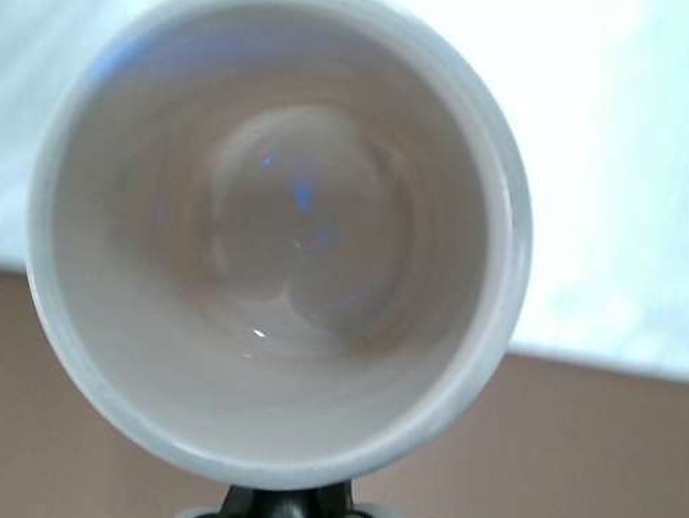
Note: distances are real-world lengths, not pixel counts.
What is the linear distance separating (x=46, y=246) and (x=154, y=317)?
0.134 ft

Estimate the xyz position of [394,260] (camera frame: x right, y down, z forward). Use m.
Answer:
(0.017, 0.001, 0.187)

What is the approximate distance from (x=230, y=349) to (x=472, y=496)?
14.1cm

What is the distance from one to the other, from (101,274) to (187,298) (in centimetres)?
4.3

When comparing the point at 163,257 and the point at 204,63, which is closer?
the point at 204,63

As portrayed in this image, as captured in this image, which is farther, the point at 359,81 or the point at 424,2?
the point at 424,2

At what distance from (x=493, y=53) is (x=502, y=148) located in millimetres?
78

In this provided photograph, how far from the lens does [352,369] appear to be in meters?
0.160

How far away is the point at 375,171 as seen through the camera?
0.612 ft

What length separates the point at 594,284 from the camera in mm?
241

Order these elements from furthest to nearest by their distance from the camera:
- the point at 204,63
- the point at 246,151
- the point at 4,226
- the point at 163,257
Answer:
the point at 4,226
the point at 246,151
the point at 163,257
the point at 204,63

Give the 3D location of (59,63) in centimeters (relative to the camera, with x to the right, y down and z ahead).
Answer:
(-12.2, -8.3, 22.9)

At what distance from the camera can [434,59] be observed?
0.591 feet

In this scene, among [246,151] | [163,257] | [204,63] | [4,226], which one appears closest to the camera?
[204,63]

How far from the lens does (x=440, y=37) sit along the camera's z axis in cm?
21.6

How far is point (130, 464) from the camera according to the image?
0.228m

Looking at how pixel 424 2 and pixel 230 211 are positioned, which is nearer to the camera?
pixel 230 211

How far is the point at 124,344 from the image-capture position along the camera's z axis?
121 mm

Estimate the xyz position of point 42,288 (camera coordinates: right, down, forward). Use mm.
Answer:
(-60, 6, 105)

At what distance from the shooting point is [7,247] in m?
0.225

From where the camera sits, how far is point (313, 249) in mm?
189

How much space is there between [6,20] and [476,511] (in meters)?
0.295

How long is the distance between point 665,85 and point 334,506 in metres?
0.234
